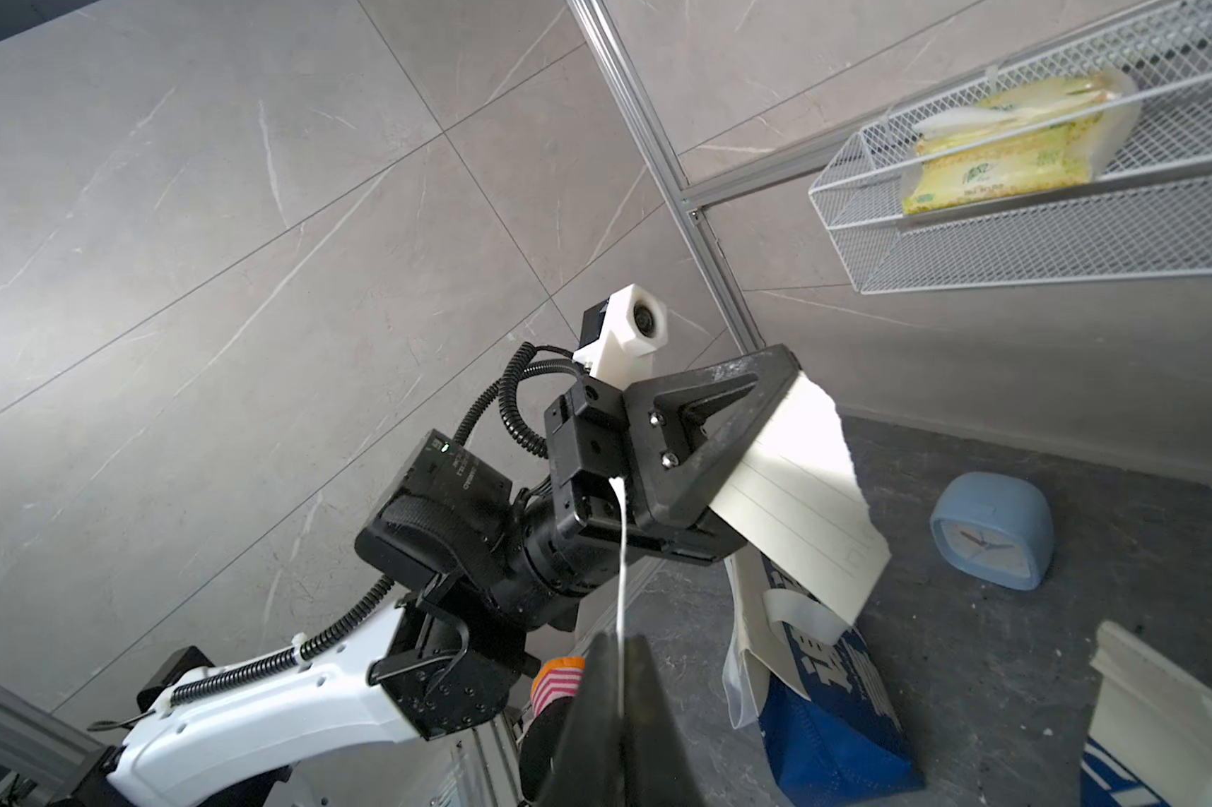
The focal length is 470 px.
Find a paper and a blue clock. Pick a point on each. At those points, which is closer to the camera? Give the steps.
Paper: at (791, 499), depth ≈ 17.0 cm
Blue clock: at (989, 519), depth ≈ 46.3 cm
Compare the depths: 17.0 < 46.3
Answer: paper
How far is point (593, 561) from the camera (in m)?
0.209
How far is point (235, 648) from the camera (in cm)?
59.4
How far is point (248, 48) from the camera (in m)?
0.540
